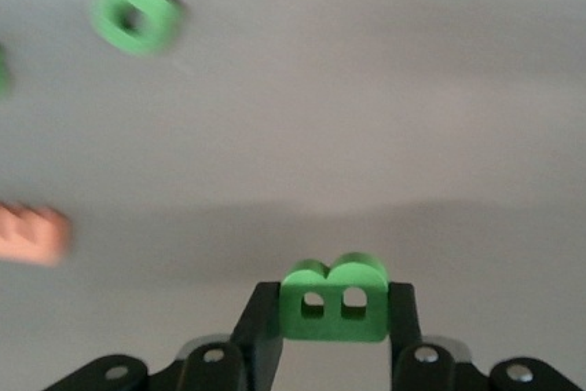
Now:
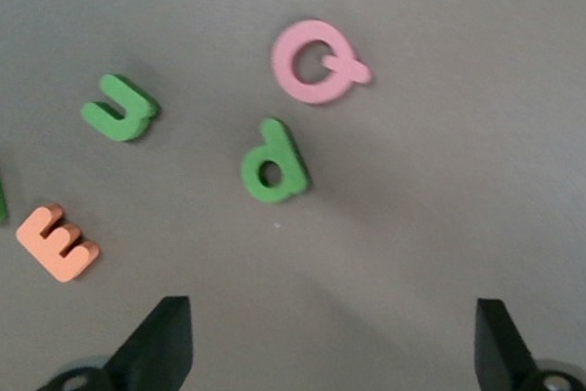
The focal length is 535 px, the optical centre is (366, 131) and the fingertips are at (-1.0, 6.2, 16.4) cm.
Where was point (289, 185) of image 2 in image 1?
[158, 18]
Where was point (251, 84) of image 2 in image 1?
out of view
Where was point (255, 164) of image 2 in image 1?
[110, 21]
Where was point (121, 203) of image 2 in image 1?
[37, 152]
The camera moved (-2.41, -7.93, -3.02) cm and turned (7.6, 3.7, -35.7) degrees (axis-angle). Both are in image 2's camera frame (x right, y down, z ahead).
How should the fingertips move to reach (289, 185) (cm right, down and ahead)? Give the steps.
Match in image 1: (158, 18)
Lens distortion: small
Without the rotation = (158, 18) rotated by (-7.6, -3.7, 35.7) degrees = (211, -24)
Parallax in y = -24 − 185 = -209 px
Pixels from centre = -24 − 131 = -155 px
Depth = (focal length × move down − pixels from centre × move ahead) ÷ parallax = (535 × (-7.93) − (-155) × (-3.02)) ÷ (-209) = (-4242.55 − 468.1) ÷ (-209) = -4710.65 ÷ (-209) = 22.5 cm
Right of the camera = (x − centre x) × depth ÷ focal length = (289 − 366) × 22.5 ÷ 535 = -3.2 cm
Down from the camera = (y − centre y) × depth ÷ focal length = (185 − 131) × 22.5 ÷ 535 = 2.3 cm
From the fingertips = (right, down, depth) − fingertips = (-3.2, 2.3, 22.5) − (-1.0, 6.2, 16.4) = (-2.2, -3.9, 6.1) cm
Between the fingers? no
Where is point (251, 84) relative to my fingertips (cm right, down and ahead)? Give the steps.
Match in image 1: out of view, so can't triangulate
Depth ≈ 22.3 cm
Right of the camera = (x − centre x) × depth ÷ focal length = (251 − 366) × 22.3 ÷ 535 = -4.8 cm
Down from the camera = (y − centre y) × depth ÷ focal length = (84 − 131) × 22.3 ÷ 535 = -2.0 cm
From the fingertips = (right, down, depth) − fingertips = (-4.8, -2.0, 22.3) − (-1.0, 6.2, 16.4) = (-3.8, -8.2, 5.9) cm
Between the fingers? no
